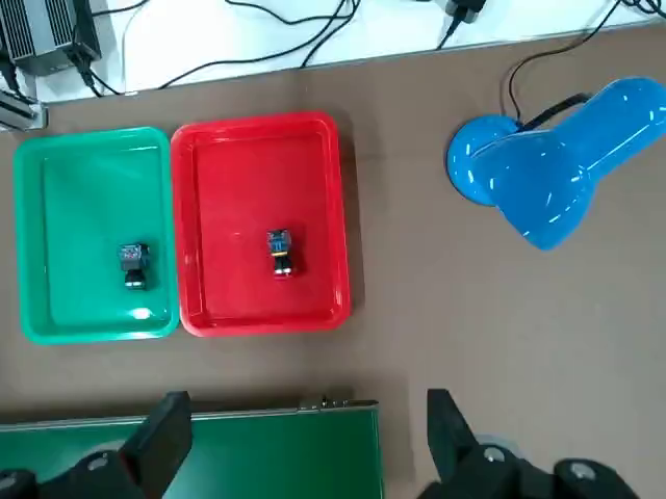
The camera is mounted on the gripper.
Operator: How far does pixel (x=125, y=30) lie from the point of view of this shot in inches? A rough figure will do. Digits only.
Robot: 26
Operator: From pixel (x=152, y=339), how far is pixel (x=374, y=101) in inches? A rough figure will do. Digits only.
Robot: 21
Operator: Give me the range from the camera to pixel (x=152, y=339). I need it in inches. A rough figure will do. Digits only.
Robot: 26
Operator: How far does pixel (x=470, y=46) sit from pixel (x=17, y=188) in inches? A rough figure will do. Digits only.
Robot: 30
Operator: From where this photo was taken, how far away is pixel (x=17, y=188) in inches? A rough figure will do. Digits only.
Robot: 25
